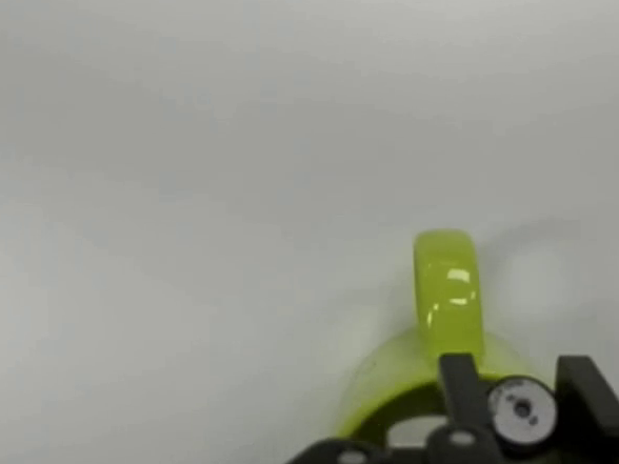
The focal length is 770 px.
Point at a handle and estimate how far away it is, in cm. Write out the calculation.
Location: (445, 249)
Edge pixels: (414, 299), (479, 293)
Span in pixels = √((479 − 414)² + (299 − 293)²) = 65 px
Physical span ≈ 2.0 cm
Depth = focal length × physical span ÷ span in pixels = 770 × 2.0 ÷ 65 = 23.7 cm
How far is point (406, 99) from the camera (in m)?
0.284
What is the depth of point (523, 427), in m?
0.161
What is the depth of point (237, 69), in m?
0.284
